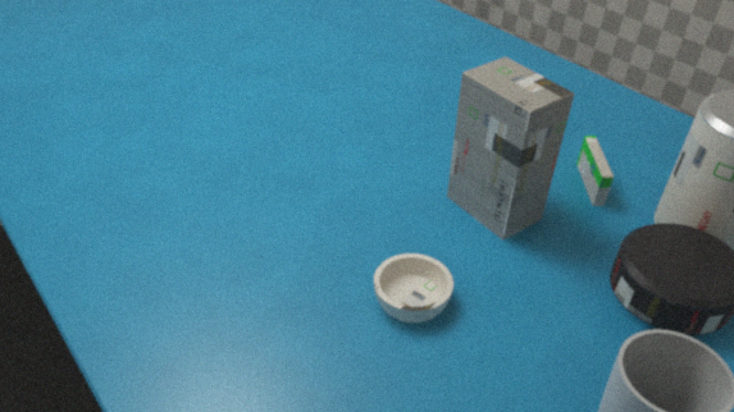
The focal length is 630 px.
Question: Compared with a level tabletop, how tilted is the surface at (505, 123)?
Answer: 90°

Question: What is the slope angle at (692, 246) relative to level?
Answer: 0°

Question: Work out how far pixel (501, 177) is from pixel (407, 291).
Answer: 11.2 cm

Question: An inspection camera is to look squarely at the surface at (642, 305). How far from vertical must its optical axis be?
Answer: 90°

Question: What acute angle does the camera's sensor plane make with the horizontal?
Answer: 51°

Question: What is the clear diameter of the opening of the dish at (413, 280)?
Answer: 4.9 cm

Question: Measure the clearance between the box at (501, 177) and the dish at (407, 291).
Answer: 7.1 cm

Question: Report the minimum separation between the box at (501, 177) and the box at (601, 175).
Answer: 5.1 cm

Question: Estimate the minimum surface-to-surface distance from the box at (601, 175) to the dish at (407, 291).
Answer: 16.4 cm

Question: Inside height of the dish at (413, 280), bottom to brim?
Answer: 1.5 cm

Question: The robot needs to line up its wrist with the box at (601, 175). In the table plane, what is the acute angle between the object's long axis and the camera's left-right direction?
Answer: 89°

